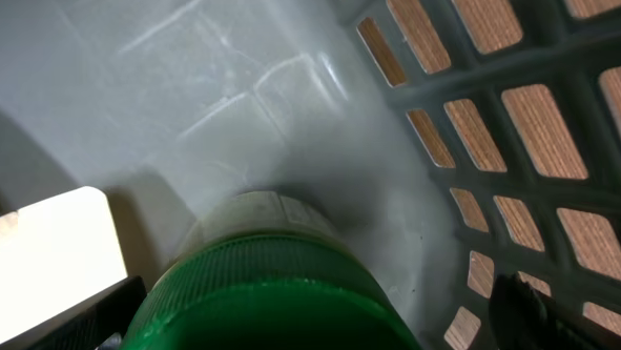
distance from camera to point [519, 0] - 6.3 cm
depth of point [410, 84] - 11.3 cm
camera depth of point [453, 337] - 13.7 cm
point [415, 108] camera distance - 11.9 cm
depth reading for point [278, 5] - 13.2 cm
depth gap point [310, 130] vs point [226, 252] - 7.0 cm
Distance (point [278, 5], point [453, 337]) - 15.0 cm
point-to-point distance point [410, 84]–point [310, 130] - 4.5 cm
